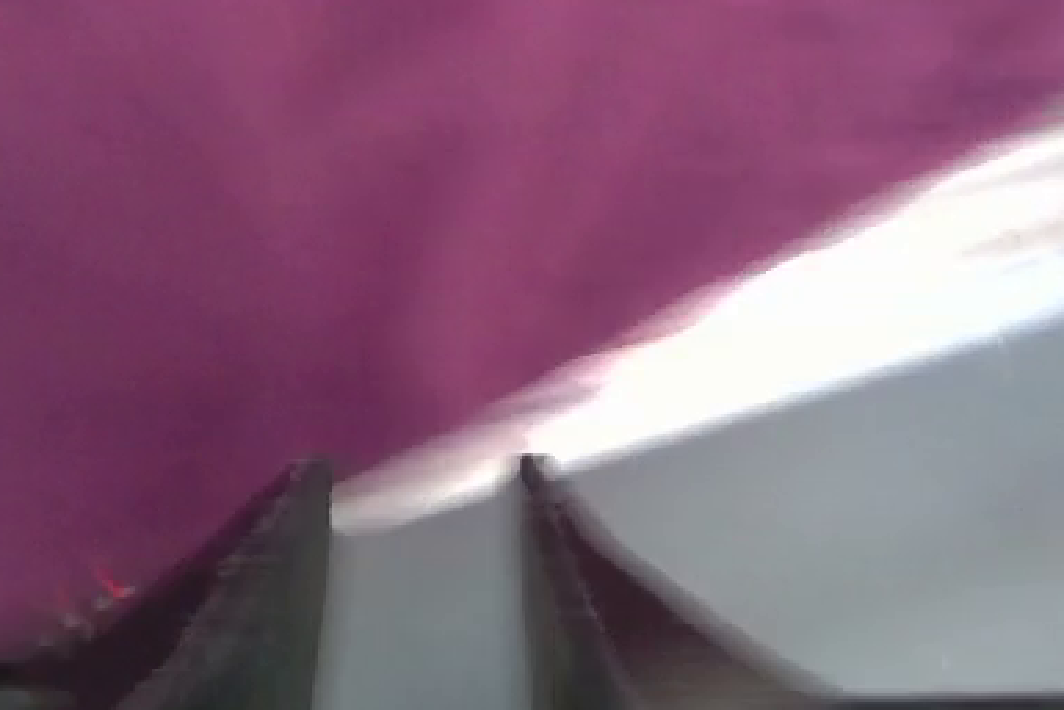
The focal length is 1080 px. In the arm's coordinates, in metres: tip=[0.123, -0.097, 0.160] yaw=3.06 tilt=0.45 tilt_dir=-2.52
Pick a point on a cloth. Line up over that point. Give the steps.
Cloth: at (169, 51)
Going straight down, the gripper lands at: (255, 112)
Offset right in the image ≈ -0.017 m
Offset up in the image ≈ 0.017 m
Image right, in the arm's axes = (cos(yaw), sin(yaw)) = (cos(3.06), sin(3.06)) = (-0.997, 0.082)
Image up, in the arm's axes = (-sin(yaw), cos(yaw)) = (-0.082, -0.997)
Move = offset right * image right + offset up * image up = -0.017 * (-0.997, 0.082) + 0.017 * (-0.082, -0.997) = (0.016, -0.018) m
New position = tip + move = (0.123, -0.097) + (0.016, -0.018) = (0.139, -0.115) m
Distance to move = sqrt(0.016^2 + (-0.018)^2) = 0.024 m
Lined up before moving (within 0.02 m)? 0.024 >= 0.02, so no
